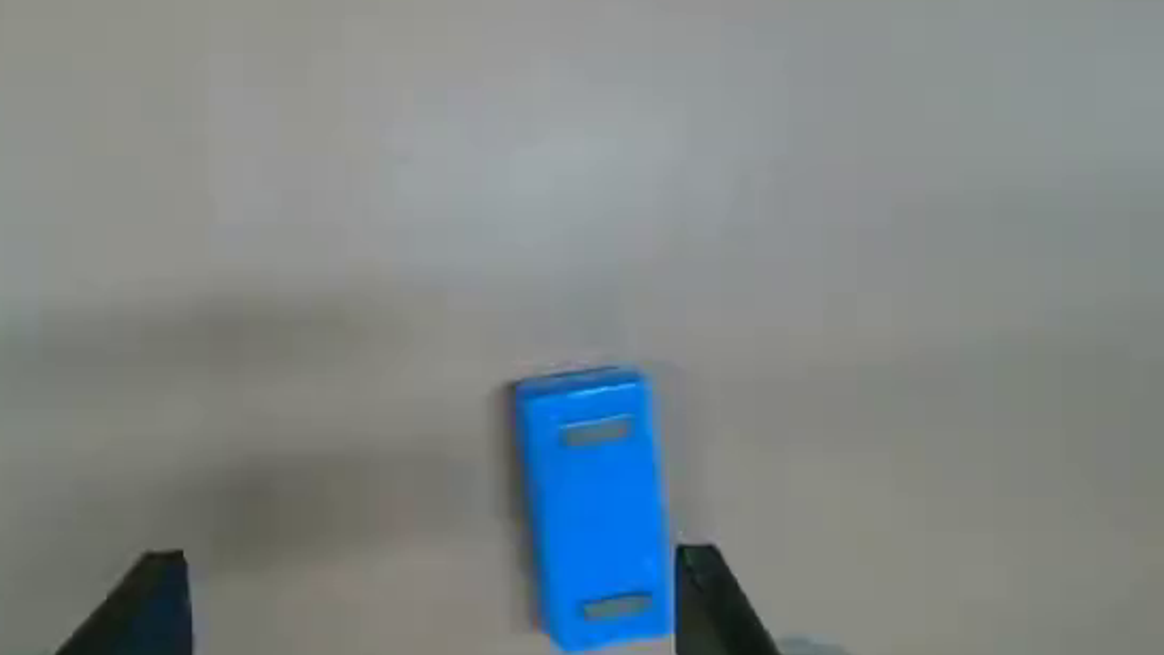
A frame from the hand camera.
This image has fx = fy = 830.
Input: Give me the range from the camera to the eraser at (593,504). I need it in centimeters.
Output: 33.9 centimeters.
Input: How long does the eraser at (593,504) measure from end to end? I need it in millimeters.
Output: 113 millimeters.
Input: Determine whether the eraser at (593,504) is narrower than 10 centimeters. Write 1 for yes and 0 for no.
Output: 1
